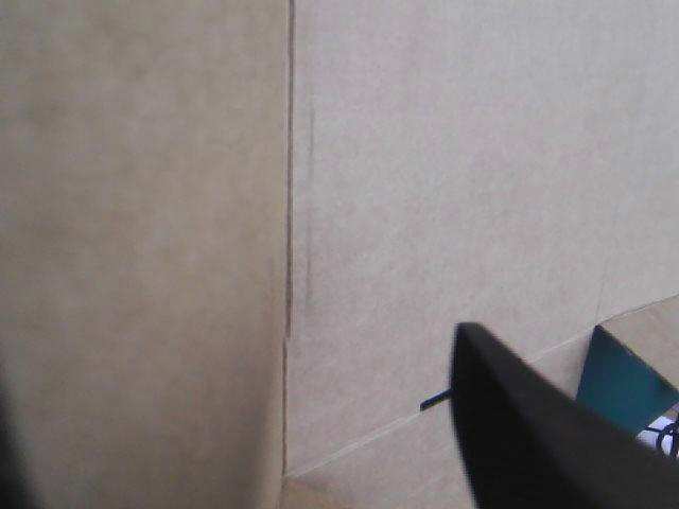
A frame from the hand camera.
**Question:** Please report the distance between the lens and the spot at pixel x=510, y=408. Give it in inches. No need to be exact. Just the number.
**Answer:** 4

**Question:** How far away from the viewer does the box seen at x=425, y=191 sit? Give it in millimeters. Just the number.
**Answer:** 178

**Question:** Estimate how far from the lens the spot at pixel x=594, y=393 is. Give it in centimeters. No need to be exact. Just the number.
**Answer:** 30

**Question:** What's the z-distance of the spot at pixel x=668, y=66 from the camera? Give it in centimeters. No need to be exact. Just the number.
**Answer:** 26

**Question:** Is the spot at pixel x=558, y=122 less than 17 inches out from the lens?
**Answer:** Yes.

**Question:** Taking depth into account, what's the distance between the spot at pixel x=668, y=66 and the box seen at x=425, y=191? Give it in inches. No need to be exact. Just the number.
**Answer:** 7

